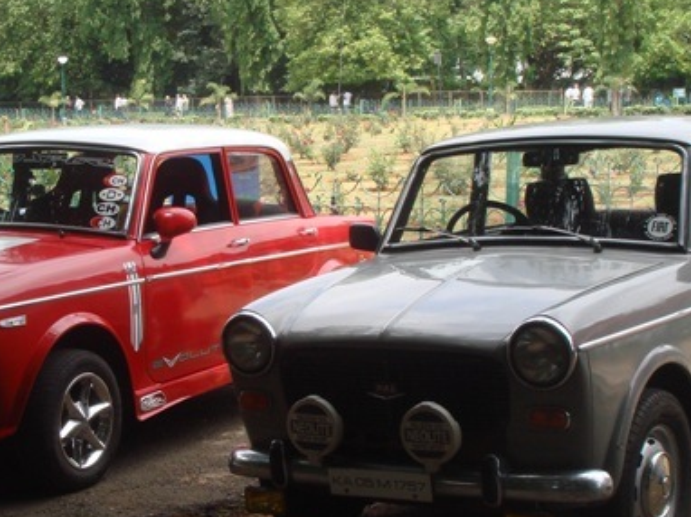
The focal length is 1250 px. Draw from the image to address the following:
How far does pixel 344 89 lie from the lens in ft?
232

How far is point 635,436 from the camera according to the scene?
4.91 m

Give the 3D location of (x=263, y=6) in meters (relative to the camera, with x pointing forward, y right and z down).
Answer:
(68.12, -4.52, -13.85)

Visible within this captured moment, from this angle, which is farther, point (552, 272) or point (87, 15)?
point (87, 15)

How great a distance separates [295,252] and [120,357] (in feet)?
6.09

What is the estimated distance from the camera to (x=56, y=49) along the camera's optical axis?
7147cm

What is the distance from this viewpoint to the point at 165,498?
257 inches

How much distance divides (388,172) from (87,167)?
16.7m

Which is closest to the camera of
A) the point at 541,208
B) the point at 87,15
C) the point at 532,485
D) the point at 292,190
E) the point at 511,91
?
the point at 532,485

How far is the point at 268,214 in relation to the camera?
858 centimetres

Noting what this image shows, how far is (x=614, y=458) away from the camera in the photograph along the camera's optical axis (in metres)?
4.77

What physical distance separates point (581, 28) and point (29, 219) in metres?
61.8

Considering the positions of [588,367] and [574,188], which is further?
[574,188]

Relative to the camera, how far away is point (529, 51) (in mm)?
64588

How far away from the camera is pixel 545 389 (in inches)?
183

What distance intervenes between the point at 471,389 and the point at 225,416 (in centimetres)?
393

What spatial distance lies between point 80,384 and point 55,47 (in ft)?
223

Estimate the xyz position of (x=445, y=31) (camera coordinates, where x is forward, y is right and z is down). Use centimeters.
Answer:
(6796, 545, -1235)

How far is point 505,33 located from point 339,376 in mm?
59924

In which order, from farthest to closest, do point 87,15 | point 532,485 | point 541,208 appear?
point 87,15 → point 541,208 → point 532,485

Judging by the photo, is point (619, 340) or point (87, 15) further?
point (87, 15)

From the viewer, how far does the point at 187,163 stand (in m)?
7.91

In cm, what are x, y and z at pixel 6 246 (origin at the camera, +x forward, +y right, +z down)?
(699, -192, -7)
